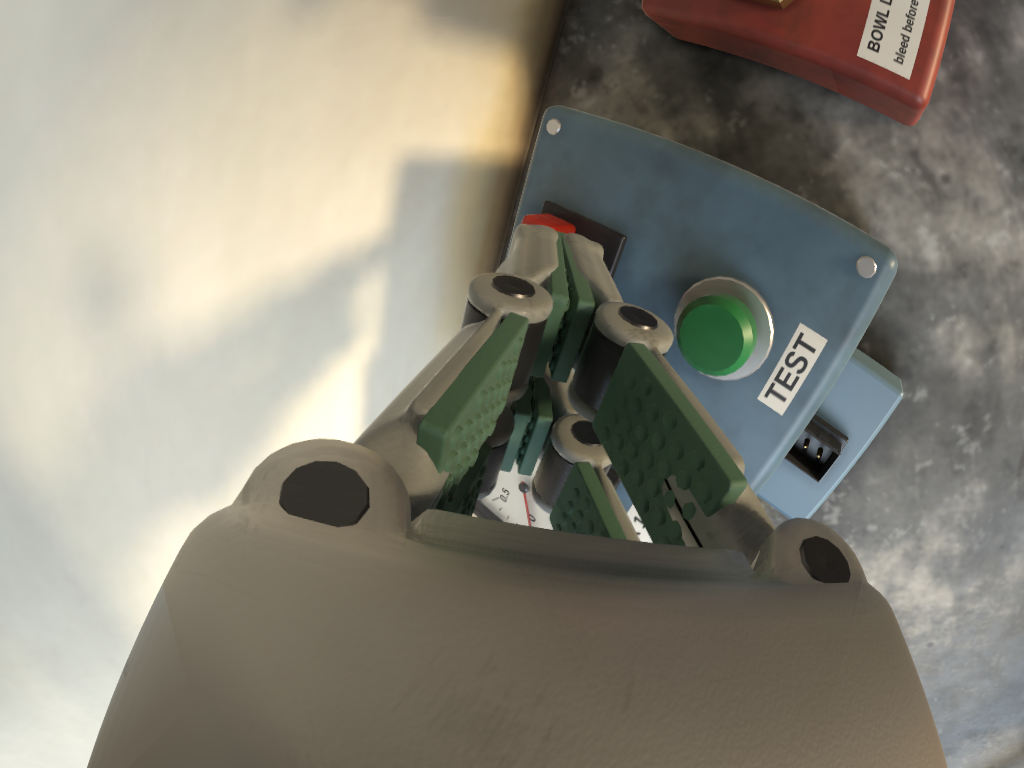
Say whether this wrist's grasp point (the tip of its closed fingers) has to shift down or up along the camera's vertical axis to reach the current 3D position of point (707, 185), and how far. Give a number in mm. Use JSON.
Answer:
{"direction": "up", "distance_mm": 40}

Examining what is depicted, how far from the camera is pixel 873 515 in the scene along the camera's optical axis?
7.74 inches

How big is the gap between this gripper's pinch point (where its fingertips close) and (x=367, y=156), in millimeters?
139

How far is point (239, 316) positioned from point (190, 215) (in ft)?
0.186

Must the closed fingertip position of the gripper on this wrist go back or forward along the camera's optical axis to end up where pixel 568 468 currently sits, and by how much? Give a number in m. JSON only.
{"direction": "back", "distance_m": 0.027}

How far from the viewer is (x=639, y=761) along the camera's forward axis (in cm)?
2.4

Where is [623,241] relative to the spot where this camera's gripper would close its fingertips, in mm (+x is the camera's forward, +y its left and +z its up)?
(6, -26, 29)

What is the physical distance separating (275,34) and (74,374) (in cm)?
15.9

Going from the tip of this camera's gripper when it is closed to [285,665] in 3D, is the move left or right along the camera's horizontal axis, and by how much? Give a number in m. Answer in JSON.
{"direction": "left", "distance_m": 0.022}

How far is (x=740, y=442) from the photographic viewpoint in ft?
0.429

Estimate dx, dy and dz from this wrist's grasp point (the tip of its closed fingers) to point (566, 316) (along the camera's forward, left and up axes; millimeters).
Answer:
(-34, -4, 0)

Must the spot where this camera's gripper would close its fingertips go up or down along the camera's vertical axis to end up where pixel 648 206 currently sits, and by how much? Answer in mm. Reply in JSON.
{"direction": "up", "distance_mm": 38}

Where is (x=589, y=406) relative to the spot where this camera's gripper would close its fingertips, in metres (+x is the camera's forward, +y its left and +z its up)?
(-0.036, -0.008, -0.018)

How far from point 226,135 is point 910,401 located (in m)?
0.324

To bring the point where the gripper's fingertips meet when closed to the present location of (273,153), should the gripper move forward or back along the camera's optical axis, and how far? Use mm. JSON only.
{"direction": "forward", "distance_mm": 33}

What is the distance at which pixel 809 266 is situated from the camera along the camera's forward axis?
0.102 meters

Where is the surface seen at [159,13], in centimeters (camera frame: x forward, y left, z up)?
(9.1, 11.9, 12.6)

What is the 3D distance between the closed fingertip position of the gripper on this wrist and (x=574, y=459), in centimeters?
4.2

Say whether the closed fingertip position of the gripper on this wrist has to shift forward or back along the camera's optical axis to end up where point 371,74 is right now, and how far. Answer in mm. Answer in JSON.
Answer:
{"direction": "forward", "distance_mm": 43}

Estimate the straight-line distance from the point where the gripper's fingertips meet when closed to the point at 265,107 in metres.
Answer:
0.143
